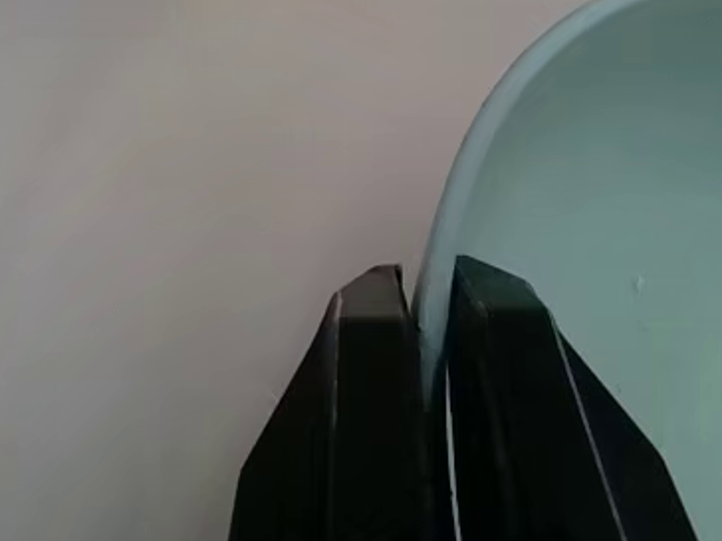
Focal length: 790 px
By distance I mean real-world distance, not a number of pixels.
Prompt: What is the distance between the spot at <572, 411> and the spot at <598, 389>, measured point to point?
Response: Roughly 0.5 cm

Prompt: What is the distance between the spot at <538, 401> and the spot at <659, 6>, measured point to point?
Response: Roughly 6.3 cm

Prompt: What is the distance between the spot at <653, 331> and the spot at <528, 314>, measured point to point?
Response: Roughly 6.4 cm

